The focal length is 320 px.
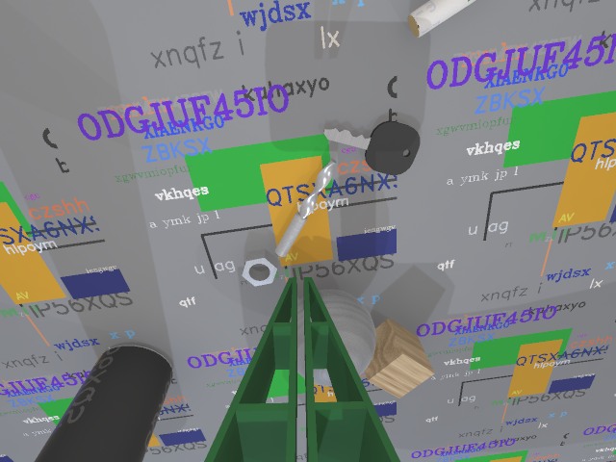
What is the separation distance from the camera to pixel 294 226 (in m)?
0.185

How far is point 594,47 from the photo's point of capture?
6.15 inches

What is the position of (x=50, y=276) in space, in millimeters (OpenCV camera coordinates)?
(-161, 29, 200)

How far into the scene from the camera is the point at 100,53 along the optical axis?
146 millimetres

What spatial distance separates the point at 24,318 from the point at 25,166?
0.364ft

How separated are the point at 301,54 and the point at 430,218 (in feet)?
0.384

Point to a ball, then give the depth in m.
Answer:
(349, 330), 0.174 m

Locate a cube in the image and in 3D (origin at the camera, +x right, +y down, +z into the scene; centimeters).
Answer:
(397, 360), at (5.8, 8.4, 20.7)

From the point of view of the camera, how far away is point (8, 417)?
26.1 cm

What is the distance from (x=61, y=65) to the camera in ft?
0.482

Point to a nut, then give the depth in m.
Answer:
[256, 274], 0.203 m

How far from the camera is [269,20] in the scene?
0.471ft

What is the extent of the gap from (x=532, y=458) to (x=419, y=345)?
249 millimetres

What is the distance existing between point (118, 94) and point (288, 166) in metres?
0.088

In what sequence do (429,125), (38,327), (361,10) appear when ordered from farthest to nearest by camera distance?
(38,327) → (429,125) → (361,10)

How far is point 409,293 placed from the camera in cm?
22.3

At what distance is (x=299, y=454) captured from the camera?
0.312m

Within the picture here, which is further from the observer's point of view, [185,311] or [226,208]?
[185,311]

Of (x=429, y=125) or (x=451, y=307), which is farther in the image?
(x=451, y=307)

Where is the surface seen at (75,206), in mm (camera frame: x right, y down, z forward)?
(-130, -14, 179)

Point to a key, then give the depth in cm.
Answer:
[383,145], 17.0 cm
